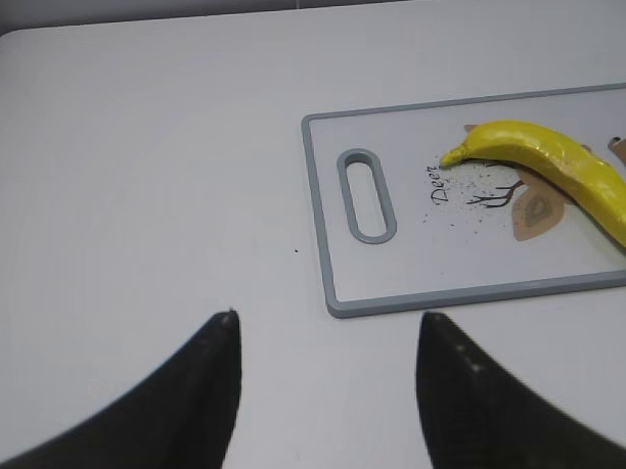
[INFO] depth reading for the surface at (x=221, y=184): 17.1 inches
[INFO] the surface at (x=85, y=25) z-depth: 23.8 inches
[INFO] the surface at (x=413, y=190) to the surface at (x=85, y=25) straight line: 18.0 inches
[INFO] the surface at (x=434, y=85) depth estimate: 19.9 inches
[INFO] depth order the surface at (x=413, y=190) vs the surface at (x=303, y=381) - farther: The surface at (x=413, y=190)
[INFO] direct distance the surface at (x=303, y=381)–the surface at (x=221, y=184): 7.4 inches
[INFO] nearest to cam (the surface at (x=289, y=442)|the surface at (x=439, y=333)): The surface at (x=439, y=333)
